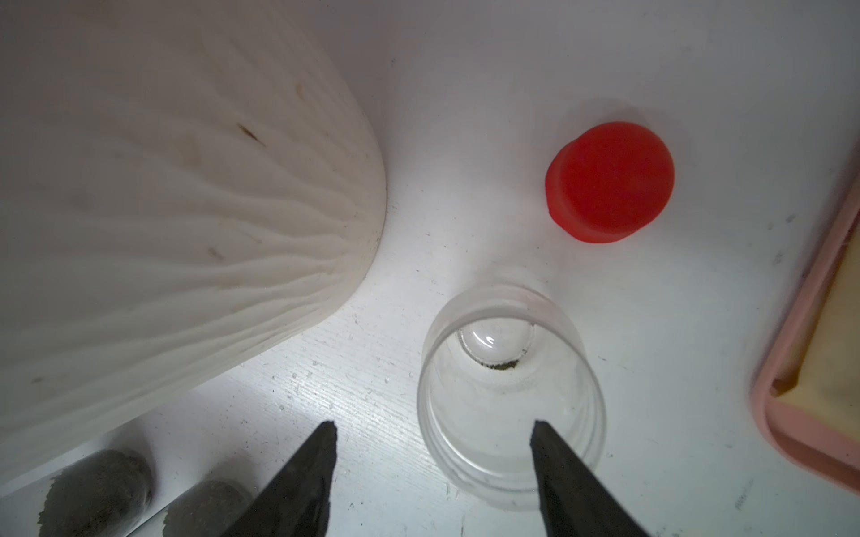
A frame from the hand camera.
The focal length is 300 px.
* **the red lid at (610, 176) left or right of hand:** Right.
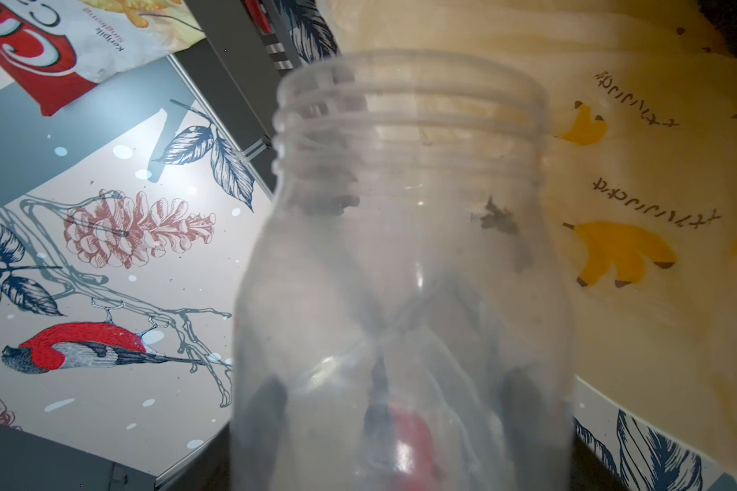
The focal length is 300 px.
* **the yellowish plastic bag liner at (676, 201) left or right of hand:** Right.
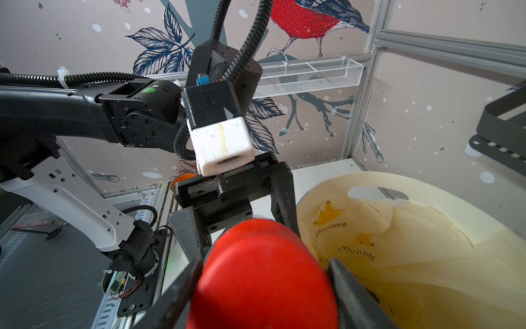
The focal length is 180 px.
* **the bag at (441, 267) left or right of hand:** Right.
